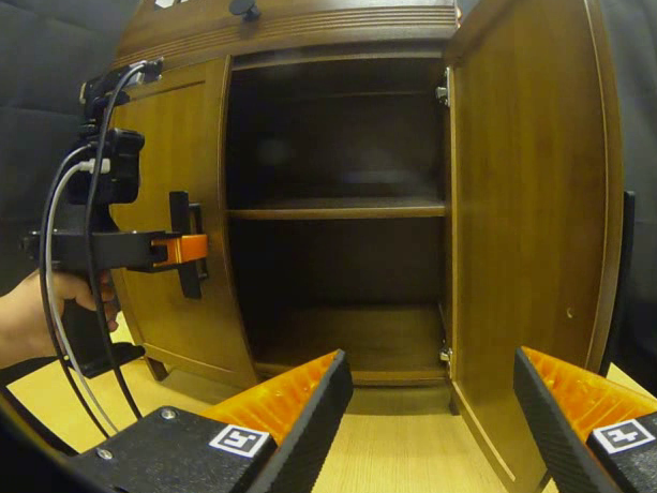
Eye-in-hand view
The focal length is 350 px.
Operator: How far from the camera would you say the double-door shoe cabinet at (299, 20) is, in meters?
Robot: 0.354 m.
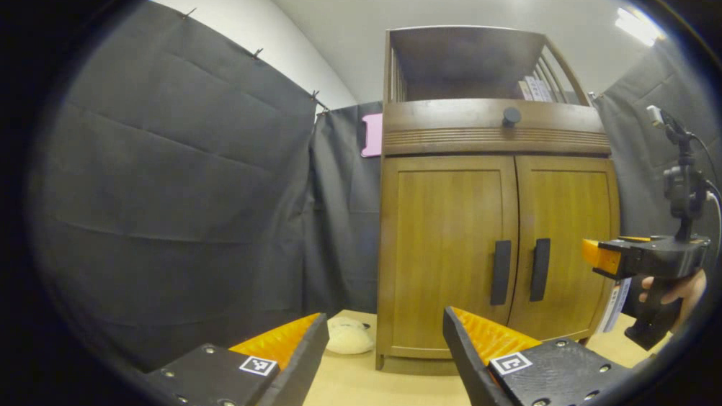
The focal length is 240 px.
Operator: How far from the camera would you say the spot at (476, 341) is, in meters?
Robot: 0.076 m.
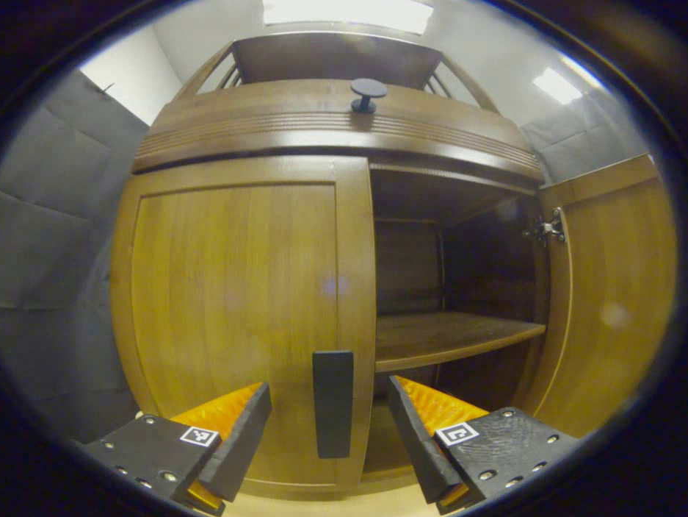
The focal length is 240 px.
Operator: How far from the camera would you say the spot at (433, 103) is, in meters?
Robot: 0.220 m.
